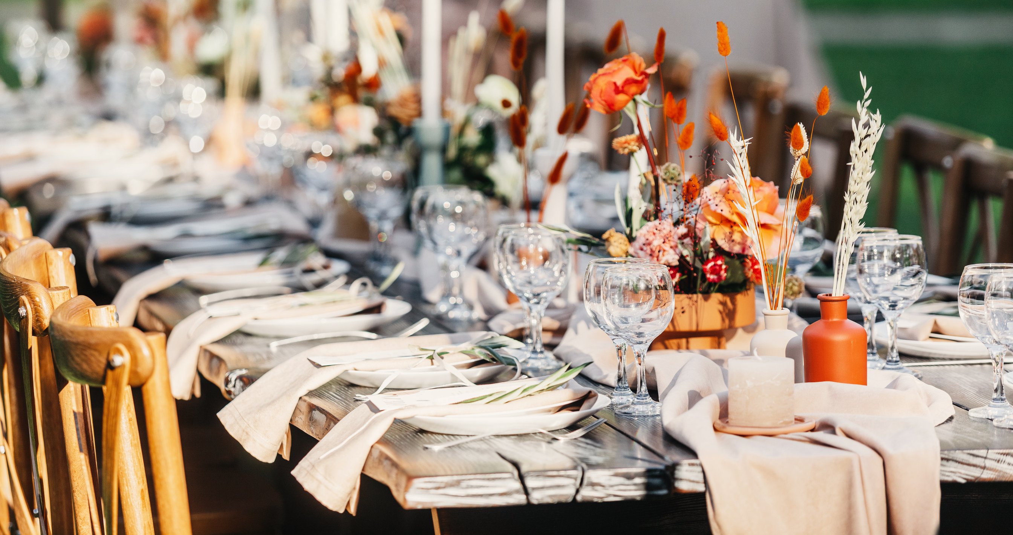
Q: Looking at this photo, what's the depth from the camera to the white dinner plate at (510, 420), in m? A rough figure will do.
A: 1.8 meters
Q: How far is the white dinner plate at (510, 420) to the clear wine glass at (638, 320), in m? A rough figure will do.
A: 0.2 meters
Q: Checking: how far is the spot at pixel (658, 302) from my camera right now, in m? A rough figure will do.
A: 1.9 meters
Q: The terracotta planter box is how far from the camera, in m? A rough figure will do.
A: 2.1 meters
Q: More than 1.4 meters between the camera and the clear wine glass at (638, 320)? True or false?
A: true
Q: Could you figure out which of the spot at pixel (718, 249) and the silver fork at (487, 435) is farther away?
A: the spot at pixel (718, 249)
